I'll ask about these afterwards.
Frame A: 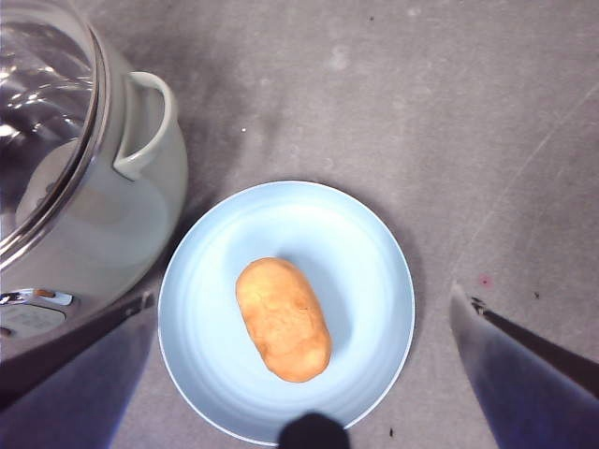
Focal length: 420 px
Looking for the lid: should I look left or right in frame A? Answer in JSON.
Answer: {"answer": "left"}
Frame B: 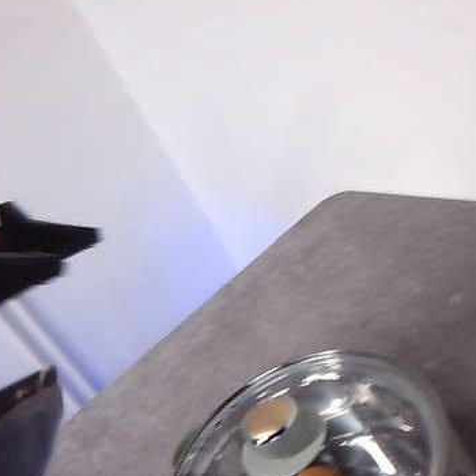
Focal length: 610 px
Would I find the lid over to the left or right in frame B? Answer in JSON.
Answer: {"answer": "right"}
